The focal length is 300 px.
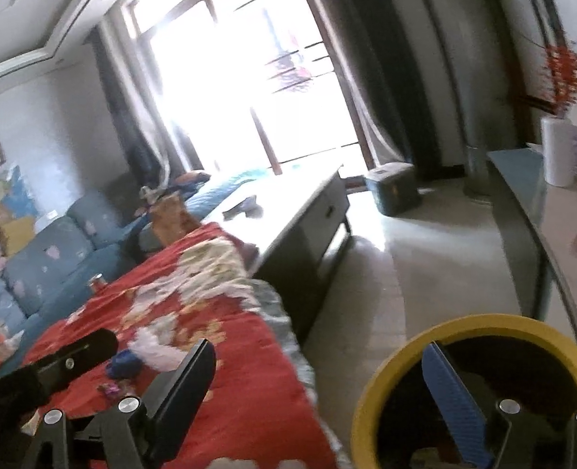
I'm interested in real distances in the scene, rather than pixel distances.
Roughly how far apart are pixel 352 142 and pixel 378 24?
1.028 m

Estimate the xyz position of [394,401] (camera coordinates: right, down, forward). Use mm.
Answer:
(120, 192, 288)

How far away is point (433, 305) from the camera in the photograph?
101.4 cm

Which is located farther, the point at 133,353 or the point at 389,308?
the point at 389,308

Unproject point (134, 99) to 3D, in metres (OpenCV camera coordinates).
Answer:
(-1.511, -1.341, 2.404)

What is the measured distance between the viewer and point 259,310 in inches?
16.32

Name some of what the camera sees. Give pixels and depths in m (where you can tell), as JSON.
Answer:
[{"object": "bright glass door", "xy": [249, 69]}, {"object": "low dark coffee table", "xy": [293, 219], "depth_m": 1.116}, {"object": "blue sofa", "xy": [46, 258]}, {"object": "bin", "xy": [394, 432], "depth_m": 0.281}]

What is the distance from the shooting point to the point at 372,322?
1.076 metres

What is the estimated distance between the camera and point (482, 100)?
4.029 ft

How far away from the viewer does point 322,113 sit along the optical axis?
2273 mm

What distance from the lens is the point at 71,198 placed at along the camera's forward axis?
263.7 centimetres

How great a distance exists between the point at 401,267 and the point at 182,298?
3.508 ft

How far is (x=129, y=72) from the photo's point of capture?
2.361 m

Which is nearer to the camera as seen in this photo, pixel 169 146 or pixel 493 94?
pixel 493 94

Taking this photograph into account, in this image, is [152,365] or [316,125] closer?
[152,365]

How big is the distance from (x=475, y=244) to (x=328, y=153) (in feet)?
5.027

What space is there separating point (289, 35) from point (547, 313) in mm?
2430

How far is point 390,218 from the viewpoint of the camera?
1.722 m
